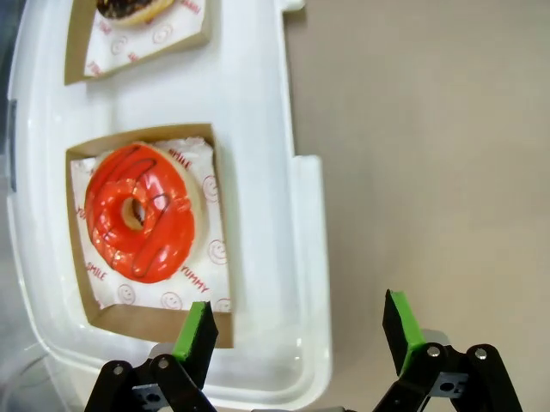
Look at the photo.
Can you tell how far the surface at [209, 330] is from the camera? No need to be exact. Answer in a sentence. Looking through the camera, the surface at [209, 330] is about 0.12 m away.
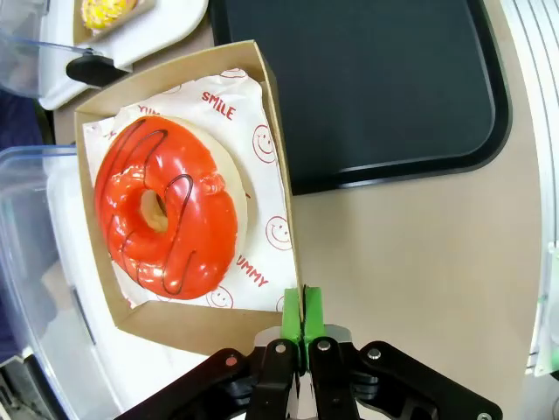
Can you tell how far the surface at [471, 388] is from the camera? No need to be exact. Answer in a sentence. Looking through the camera, the surface at [471, 388] is about 0.28 m away.
